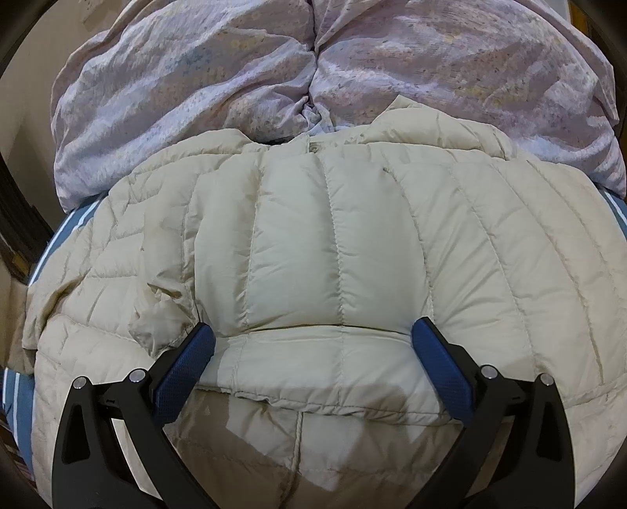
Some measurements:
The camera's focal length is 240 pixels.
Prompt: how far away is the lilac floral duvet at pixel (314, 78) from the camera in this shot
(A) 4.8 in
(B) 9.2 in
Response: (B) 9.2 in

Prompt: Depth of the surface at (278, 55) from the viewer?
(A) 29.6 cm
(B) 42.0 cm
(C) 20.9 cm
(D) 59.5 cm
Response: (C) 20.9 cm

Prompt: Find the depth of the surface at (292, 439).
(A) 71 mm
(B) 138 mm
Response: (A) 71 mm

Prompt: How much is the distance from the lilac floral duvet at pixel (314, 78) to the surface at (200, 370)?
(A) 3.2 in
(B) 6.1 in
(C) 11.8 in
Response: (C) 11.8 in

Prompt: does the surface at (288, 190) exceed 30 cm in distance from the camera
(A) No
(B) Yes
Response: (A) No

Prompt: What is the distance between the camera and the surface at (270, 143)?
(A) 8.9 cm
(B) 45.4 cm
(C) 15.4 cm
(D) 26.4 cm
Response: (D) 26.4 cm

